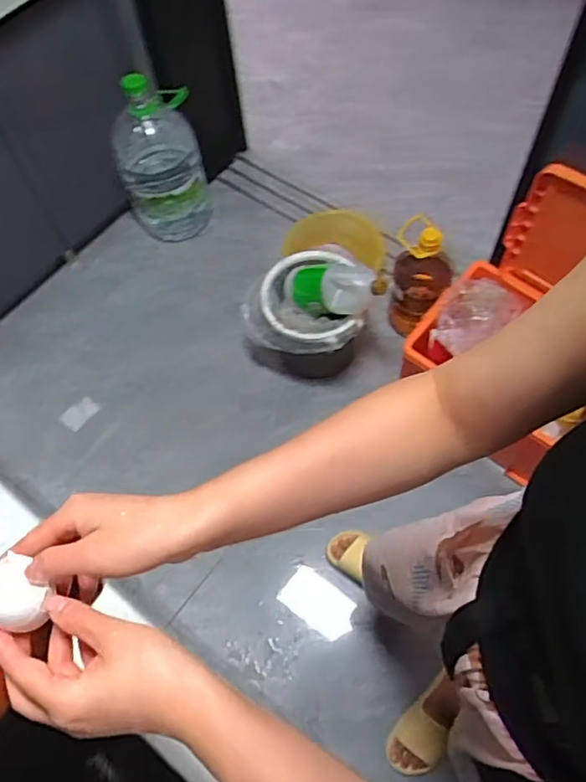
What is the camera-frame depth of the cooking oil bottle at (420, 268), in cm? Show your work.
Edge pixels: (423, 216), (405, 337)
Physical span across the view: about 31.2 cm
Apparent span = sqrt((423 - 405)^2 + (337 - 216)^2) = 122 px
Focal length: about 600 px
Depth = focal length * physical span / apparent span = 600 * 31.2 / 122 = 153.4 cm
